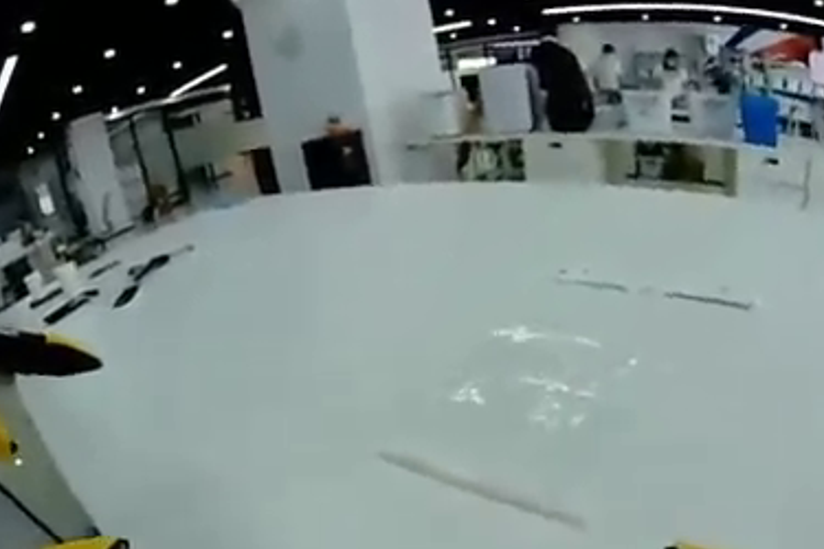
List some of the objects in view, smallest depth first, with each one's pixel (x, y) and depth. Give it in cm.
blue container: [759, 113]; 160.2 cm
white pillar: [93, 161]; 491.9 cm

